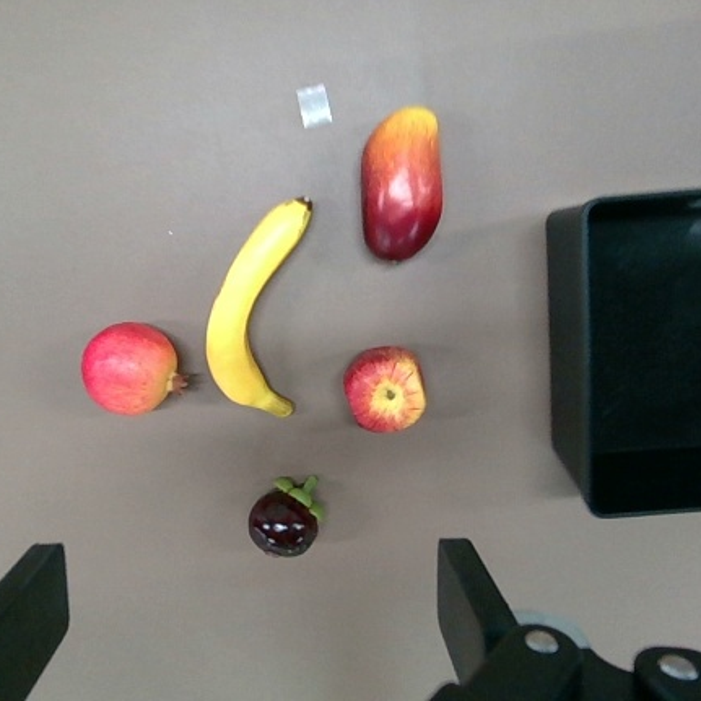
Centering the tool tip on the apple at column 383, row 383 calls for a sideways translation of 8 cm to the right.
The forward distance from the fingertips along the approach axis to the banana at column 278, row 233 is 36 cm.
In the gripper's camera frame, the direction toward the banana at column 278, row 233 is up.
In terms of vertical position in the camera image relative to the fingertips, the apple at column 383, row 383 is further up.
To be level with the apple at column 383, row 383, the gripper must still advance 34 cm.
